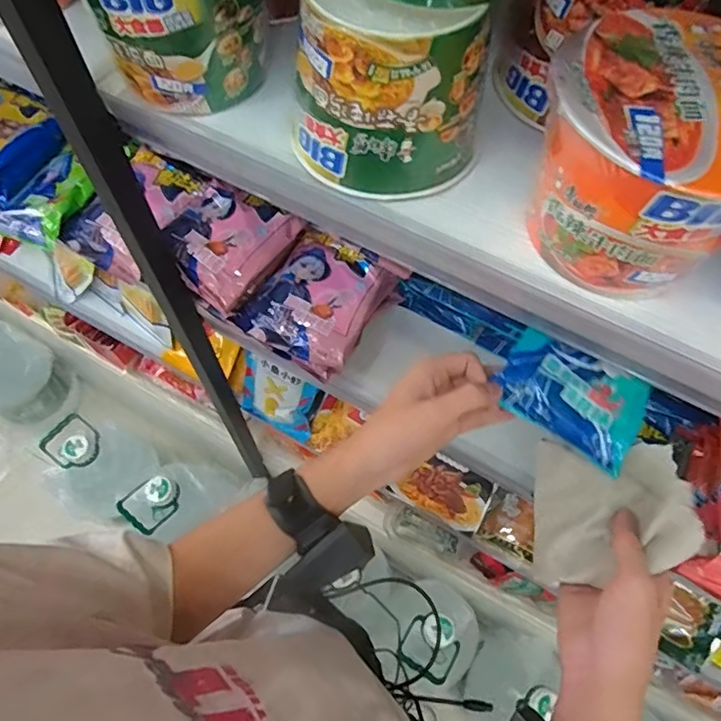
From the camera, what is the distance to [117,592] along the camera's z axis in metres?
0.35

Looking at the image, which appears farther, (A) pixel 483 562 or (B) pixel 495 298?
(A) pixel 483 562

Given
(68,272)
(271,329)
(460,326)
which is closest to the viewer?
(271,329)

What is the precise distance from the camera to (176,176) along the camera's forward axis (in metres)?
0.69

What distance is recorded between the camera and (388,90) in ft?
1.06

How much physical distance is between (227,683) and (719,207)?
0.36m

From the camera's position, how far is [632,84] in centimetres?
28.6

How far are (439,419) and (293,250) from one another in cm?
32.1

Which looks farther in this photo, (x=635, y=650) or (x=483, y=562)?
(x=483, y=562)

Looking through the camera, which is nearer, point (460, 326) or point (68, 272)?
point (460, 326)

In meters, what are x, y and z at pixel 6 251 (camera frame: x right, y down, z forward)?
(-0.734, -0.225, 1.134)

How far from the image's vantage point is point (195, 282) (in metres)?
0.62

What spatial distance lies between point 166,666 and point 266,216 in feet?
1.58

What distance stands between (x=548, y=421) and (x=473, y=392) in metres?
0.07

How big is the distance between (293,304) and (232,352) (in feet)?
1.28

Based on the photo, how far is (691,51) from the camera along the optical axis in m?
0.30

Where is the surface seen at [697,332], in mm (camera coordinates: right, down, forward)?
(226, -19, 364)

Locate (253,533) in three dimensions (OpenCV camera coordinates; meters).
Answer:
(-0.085, 0.138, 0.432)

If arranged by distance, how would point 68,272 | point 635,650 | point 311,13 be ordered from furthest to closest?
1. point 68,272
2. point 635,650
3. point 311,13

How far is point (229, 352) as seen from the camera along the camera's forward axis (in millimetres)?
956

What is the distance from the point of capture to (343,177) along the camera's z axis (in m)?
0.38

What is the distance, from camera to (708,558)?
1.544ft

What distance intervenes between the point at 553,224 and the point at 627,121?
7.5 centimetres
